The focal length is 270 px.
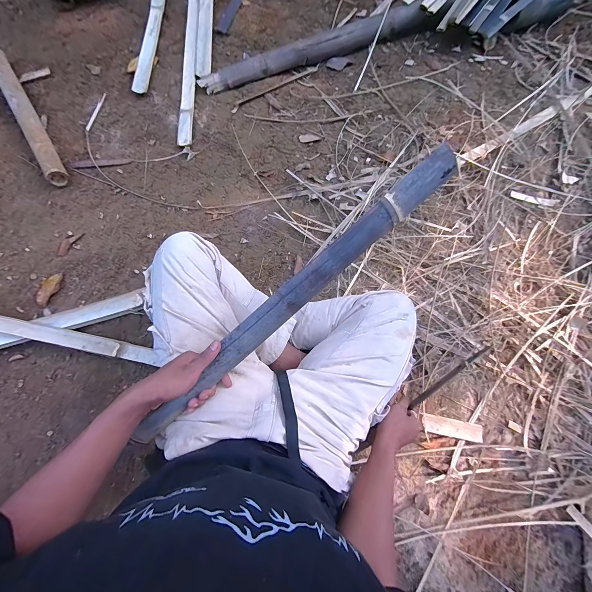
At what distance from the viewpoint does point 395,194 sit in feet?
1.41

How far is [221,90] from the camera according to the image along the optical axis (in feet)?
3.11

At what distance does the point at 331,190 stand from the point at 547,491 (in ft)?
3.12

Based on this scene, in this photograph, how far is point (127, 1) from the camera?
106.7 centimetres

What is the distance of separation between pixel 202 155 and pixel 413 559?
125.2cm

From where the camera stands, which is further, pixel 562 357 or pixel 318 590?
pixel 562 357

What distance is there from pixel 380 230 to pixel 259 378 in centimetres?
32.8

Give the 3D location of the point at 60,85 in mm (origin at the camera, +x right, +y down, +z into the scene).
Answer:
(-830, -743, 963)

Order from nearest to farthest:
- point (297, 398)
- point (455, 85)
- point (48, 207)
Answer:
point (297, 398)
point (48, 207)
point (455, 85)

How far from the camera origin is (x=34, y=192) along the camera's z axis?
2.796 feet

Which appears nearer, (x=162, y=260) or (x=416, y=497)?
(x=162, y=260)

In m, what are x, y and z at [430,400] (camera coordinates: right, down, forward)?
(0.352, 0.272, 0.713)

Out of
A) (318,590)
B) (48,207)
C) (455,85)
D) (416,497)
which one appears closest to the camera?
(318,590)

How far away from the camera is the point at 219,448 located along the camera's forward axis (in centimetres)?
39.2

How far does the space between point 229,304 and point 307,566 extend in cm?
41.9

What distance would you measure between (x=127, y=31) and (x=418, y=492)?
1796 mm

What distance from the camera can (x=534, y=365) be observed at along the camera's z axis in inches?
28.10

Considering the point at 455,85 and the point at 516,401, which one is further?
the point at 455,85

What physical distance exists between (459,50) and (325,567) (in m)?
1.46

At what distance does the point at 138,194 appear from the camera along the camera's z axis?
853 millimetres

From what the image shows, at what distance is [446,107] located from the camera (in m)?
0.92

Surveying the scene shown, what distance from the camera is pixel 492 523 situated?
0.66m

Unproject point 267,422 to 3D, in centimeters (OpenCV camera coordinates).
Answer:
(-4.3, 18.8, 40.5)
